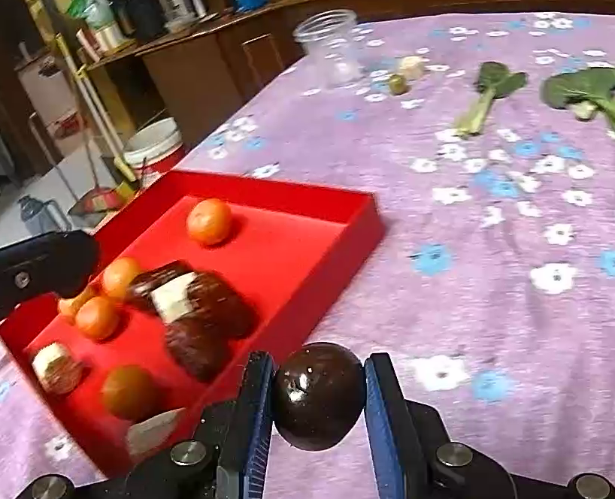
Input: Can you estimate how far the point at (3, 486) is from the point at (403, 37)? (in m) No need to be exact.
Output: 0.73 m.
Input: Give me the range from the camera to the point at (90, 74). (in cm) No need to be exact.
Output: 194 cm.
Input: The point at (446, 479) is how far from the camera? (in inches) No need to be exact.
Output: 3 in.
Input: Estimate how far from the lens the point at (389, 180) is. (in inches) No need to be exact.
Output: 14 in.
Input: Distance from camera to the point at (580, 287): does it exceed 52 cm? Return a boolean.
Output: False
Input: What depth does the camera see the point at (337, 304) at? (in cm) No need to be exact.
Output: 28 cm.
